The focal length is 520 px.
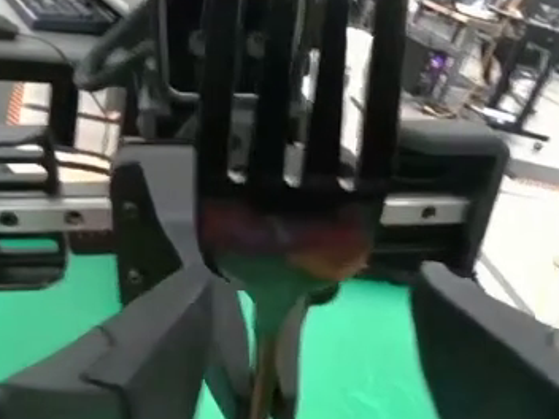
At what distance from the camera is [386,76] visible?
0.104 metres

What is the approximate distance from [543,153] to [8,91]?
3999 millimetres

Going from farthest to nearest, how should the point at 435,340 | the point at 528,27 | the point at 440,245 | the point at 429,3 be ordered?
the point at 429,3 → the point at 528,27 → the point at 440,245 → the point at 435,340

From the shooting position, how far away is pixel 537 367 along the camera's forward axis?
2.61 inches

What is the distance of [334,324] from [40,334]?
10.63 inches

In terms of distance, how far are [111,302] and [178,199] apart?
34.1cm

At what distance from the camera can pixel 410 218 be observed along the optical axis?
18.1 cm

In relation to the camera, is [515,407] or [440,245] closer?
[515,407]

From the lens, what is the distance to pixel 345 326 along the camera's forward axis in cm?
52.3

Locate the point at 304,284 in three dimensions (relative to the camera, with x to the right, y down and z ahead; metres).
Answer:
(0.006, 0.017, 0.119)

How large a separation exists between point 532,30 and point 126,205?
4.468 meters

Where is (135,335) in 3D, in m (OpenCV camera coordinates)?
(-0.020, 0.018, 0.071)

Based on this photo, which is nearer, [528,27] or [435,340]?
[435,340]

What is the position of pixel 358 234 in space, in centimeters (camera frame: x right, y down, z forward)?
(1.7, 0.5, 11.5)

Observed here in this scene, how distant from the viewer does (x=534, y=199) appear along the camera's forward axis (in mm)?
3439

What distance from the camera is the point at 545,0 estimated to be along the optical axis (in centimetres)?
382.9

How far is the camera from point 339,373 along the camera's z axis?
0.462 m

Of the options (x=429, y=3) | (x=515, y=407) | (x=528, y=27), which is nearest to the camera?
(x=515, y=407)

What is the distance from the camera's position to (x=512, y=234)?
2874 millimetres

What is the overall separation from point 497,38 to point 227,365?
453.5 cm

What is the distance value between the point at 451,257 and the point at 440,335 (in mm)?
111

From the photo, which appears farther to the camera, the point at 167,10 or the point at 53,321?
the point at 53,321

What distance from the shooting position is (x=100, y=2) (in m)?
0.974
